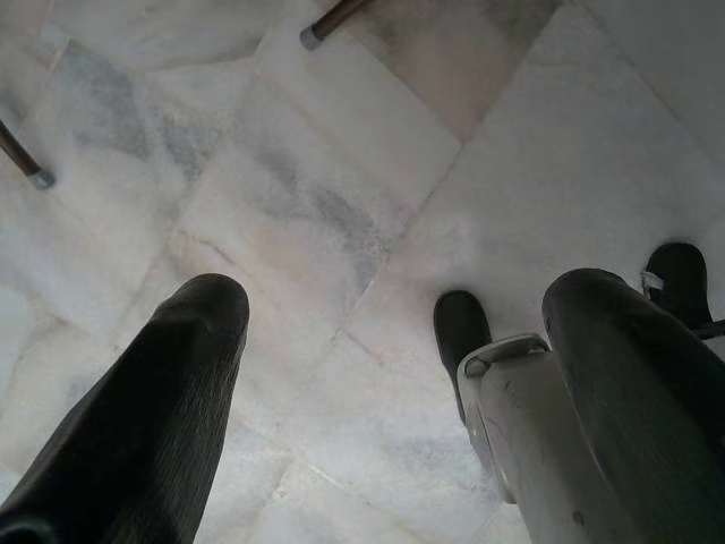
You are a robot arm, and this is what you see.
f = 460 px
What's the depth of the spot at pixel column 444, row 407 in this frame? Roughly 60.3 centimetres from the viewpoint.
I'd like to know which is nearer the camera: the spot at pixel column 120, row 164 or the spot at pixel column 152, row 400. I'd say the spot at pixel column 152, row 400.
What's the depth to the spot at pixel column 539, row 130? 56.8 centimetres or so.
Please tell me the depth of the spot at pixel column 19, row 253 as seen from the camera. It's 64.0 centimetres away.
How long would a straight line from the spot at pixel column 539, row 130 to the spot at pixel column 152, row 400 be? roughly 59.3 centimetres
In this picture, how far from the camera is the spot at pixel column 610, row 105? Its depth is about 56.0 centimetres.
